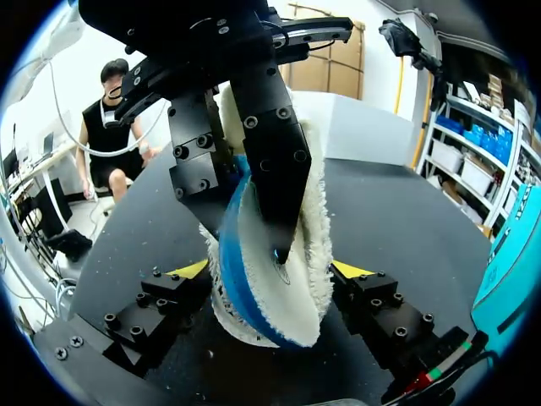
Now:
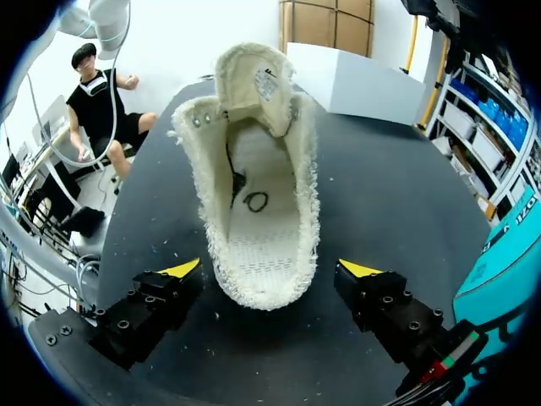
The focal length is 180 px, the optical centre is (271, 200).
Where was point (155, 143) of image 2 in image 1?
[154, 173]
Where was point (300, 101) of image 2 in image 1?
[307, 125]
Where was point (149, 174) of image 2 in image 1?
[144, 200]
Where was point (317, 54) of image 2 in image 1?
[313, 100]
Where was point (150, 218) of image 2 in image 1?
[141, 242]
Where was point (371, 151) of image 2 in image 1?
[367, 189]
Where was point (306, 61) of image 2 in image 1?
[302, 108]
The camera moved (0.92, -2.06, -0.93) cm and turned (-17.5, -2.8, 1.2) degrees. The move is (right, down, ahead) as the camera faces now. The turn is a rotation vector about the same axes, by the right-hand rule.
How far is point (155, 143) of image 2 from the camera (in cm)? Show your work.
Match in image 1: (154, 173)
Lens distortion: too large to triangulate
Depth by eye ≈ 25.6 cm
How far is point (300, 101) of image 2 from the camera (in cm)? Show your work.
Match in image 1: (307, 125)
Lens distortion: too large to triangulate
Depth by eye ≈ 10.7 cm
